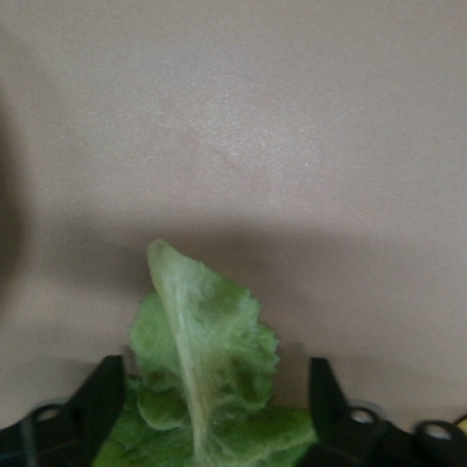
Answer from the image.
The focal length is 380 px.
left/right distance from the fingertips to the lettuce seen at [203, 360]
5 mm left.
